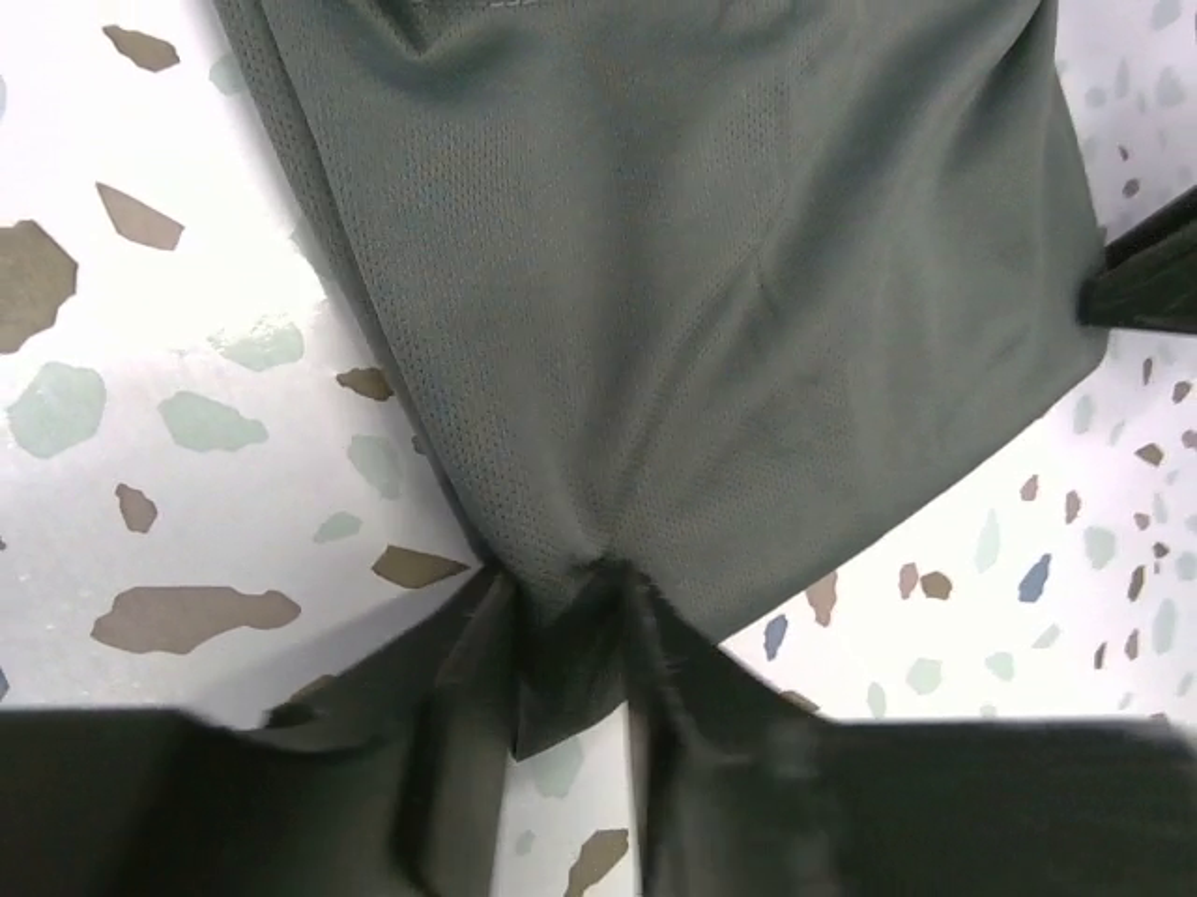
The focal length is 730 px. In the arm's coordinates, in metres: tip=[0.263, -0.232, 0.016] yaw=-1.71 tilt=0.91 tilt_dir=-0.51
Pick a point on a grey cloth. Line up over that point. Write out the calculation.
Grey cloth: at (717, 275)
Going straight down, the gripper lands at: (564, 572)
Offset right in the picture ≈ 0.036 m
Offset up in the picture ≈ 0.065 m
Picture right, in the arm's axes = (cos(yaw), sin(yaw)) = (cos(-1.71), sin(-1.71)) = (-0.139, -0.990)
Picture up, in the arm's axes = (-sin(yaw), cos(yaw)) = (0.990, -0.139)
Move = offset right · picture right + offset up · picture up = 0.036 · (-0.139, -0.990) + 0.065 · (0.990, -0.139) = (0.059, -0.045) m
New position = tip + move = (0.263, -0.232) + (0.059, -0.045) = (0.322, -0.277) m
Distance to move = √(0.059² + (-0.045)²) = 0.074 m
Lined up to begin with (within 0.02 m)? 0.074 ≥ 0.02, so no
